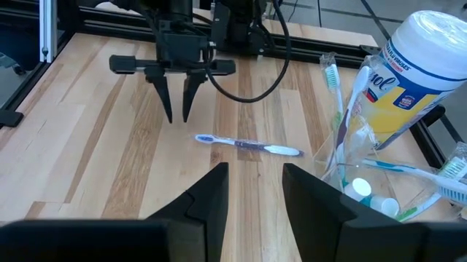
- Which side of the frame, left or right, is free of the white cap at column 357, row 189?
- left
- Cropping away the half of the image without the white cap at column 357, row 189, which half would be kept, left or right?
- right
